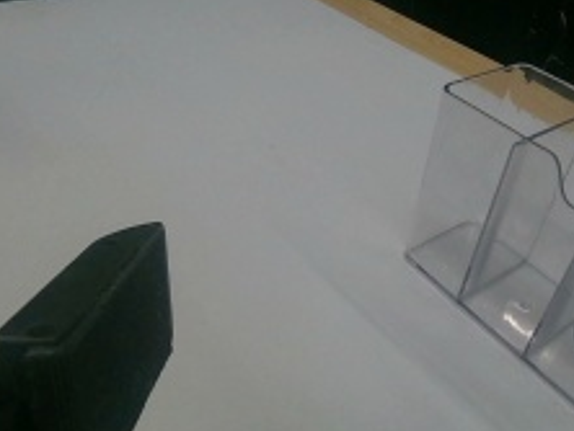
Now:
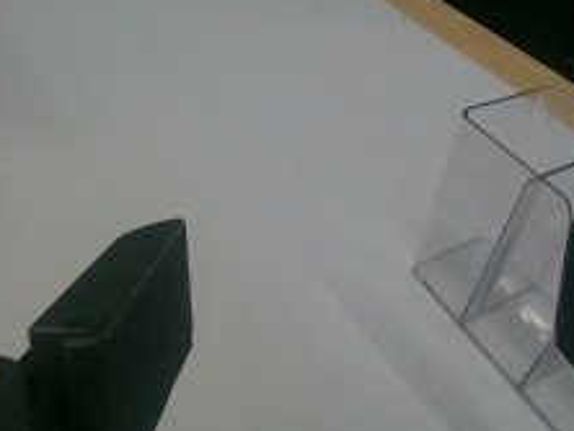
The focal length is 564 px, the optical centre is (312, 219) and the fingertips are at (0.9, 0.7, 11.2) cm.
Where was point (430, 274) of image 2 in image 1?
[423, 259]
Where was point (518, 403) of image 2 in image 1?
[525, 372]
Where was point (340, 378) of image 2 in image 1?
[344, 363]
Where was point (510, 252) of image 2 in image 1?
[499, 229]
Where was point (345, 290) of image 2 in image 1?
[340, 280]
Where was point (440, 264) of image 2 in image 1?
[432, 248]
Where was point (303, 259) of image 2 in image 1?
[295, 254]
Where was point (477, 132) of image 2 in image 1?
[459, 105]
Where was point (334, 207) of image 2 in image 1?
[320, 204]
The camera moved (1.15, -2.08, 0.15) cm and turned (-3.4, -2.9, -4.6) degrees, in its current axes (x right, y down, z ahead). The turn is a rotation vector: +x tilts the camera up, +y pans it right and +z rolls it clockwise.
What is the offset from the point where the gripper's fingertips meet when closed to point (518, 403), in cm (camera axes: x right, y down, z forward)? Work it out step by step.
In image 1: (525, 372)
Lens distortion: small
With the camera's turn undone = (525, 372) rotated by (3.4, 2.9, 4.6) degrees = (543, 357)
Disparity in y = 357 - 403 = -46 px
Pixels from centre = 357 - 219 = 138 px
Depth = (focal length * move down - pixels from centre * move ahead) / disparity = (564 * (-2.08) - 138 * 0.15) / (-46) = (-1173.12 - 20.7) / (-46) = -1193.82 / (-46) = 26.0 cm
Right of the camera ≈ 9.5 cm
Down from the camera ≈ 8.6 cm
From the fingertips = (right, down, depth) - fingertips = (9.5, 8.6, 26.0) - (0.9, 0.7, 11.2) = (8.6, 7.9, 14.8) cm
Would the fingertips close on that exact spot? no
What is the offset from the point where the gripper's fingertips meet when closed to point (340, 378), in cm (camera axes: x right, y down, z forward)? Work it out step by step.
In image 1: (344, 363)
Lens distortion: small
With the camera's turn undone = (344, 363) rotated by (3.4, 2.9, 4.6) degrees = (362, 332)
Disparity in y = 332 - 378 = -46 px
Pixels from centre = 332 - 219 = 113 px
Depth = (focal length * move down - pixels from centre * move ahead) / disparity = (564 * (-2.08) - 113 * 0.15) / (-46) = (-1173.12 - 16.95) / (-46) = -1190.07 / (-46) = 25.9 cm
Right of the camera = (x - centre x) * depth / focal length = (340 - 312) * 25.9 / 564 = 1.3 cm
Down from the camera = (y - centre y) * depth / focal length = (378 - 219) * 25.9 / 564 = 7.3 cm
From the fingertips = (right, down, depth) - fingertips = (1.3, 7.3, 25.9) - (0.9, 0.7, 11.2) = (0.4, 6.6, 14.7) cm
Would the fingertips close on that exact spot? no
